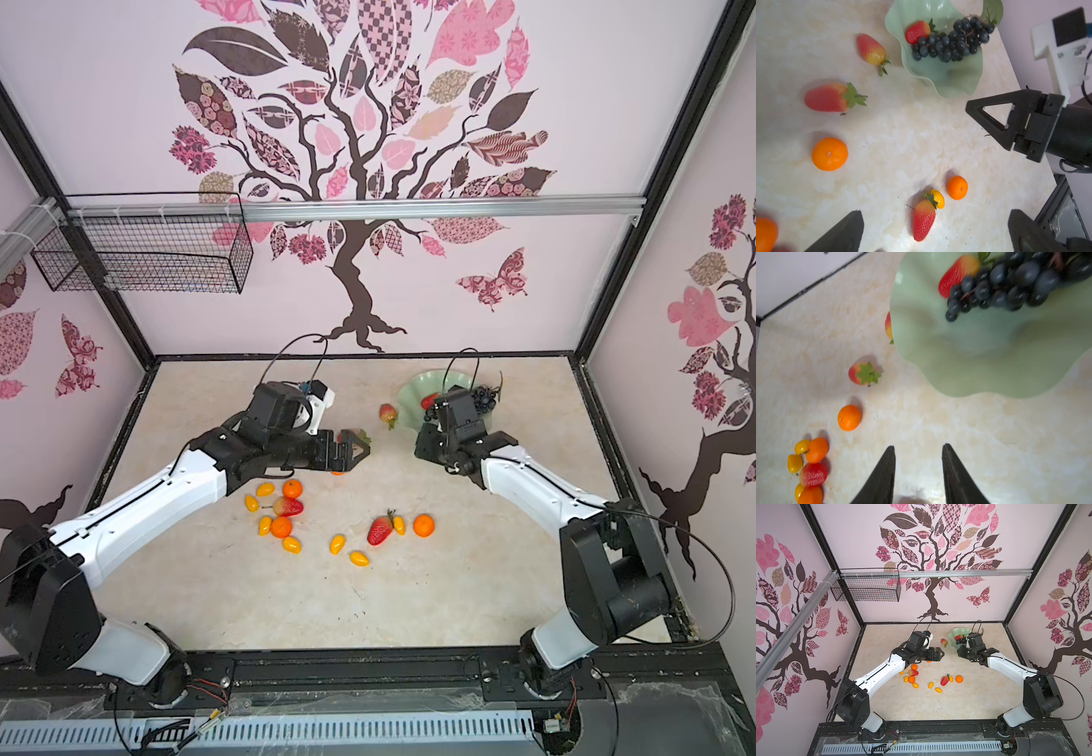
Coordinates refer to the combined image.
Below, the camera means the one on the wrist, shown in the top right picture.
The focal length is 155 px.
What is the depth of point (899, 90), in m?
0.31
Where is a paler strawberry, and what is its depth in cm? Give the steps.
Position in the image: (871, 49)
Edge pixels: (866, 61), (882, 45)
Apparent span = √((882 − 866)² + (61 − 45)²) = 23 px
Physical span ≈ 3.8 cm
Depth = focal length × physical span / apparent span = 155 × 3.8 / 23 = 25.6 cm
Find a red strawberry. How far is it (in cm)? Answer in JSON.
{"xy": [917, 31], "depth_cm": 32.4}
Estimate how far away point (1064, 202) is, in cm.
54.9
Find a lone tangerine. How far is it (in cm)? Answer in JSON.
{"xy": [829, 155], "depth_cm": 20.3}
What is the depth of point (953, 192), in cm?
30.1
